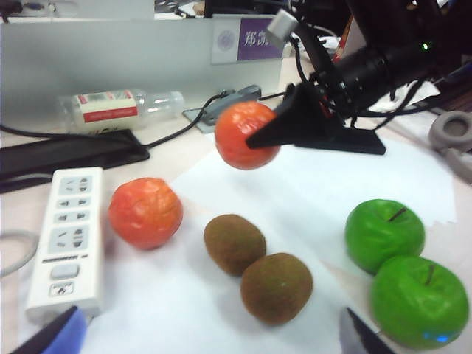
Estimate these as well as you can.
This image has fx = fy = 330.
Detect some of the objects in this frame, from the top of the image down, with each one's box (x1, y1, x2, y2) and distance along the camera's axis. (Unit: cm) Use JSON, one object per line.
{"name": "purple white name card", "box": [212, 17, 282, 64], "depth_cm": 64.3}
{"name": "gray stapler", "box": [201, 85, 261, 125], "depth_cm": 60.7}
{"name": "clear plastic bottle", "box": [59, 88, 184, 134], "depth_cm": 50.9}
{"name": "gray plastic ring", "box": [428, 111, 472, 153], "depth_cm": 62.8}
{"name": "white paper sheet", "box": [173, 139, 456, 277], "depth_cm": 47.7}
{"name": "white power strip", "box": [26, 167, 103, 324], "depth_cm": 29.4}
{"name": "green apple", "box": [345, 199, 425, 274], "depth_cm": 34.4}
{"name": "brown kiwi", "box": [204, 214, 266, 275], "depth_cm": 32.7}
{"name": "brown kiwi", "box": [240, 253, 313, 324], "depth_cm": 28.6}
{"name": "green apple", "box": [371, 256, 469, 350], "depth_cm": 27.6}

